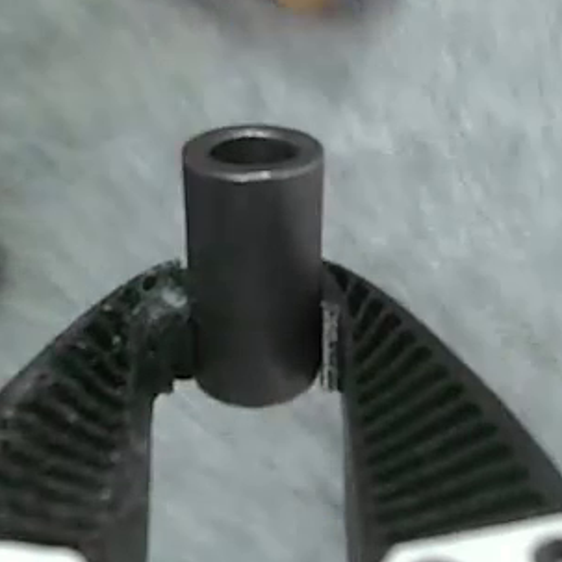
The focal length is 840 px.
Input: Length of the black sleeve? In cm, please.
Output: approx. 4.0 cm
